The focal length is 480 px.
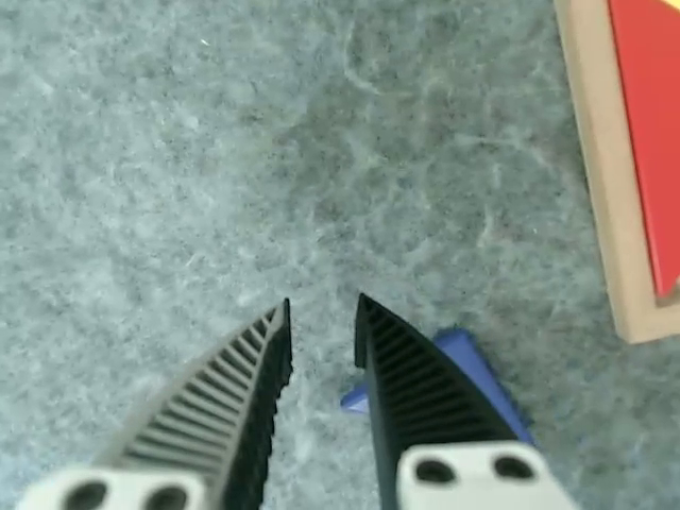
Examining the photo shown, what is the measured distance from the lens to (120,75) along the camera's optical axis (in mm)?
148

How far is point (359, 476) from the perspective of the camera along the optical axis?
0.562 ft

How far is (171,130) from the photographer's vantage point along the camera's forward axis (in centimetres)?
15.0

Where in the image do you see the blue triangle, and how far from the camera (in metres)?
(473,356), 0.152 metres

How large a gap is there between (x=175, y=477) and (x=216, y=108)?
0.361ft

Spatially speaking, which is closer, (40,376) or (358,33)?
(358,33)

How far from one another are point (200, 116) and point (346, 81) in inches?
1.82

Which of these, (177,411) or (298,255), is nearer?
(177,411)

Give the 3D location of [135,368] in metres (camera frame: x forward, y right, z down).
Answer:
(0.166, -0.070, 0.038)

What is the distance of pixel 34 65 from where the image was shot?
0.149 meters

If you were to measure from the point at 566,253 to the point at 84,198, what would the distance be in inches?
6.10

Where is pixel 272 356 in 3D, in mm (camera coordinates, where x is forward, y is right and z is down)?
(106, -15, 22)

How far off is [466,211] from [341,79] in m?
0.056

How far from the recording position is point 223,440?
3.21 inches

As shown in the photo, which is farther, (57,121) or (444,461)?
(57,121)

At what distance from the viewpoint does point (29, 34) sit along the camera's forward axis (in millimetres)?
147

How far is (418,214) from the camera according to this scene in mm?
151

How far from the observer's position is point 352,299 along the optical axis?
15.8 centimetres
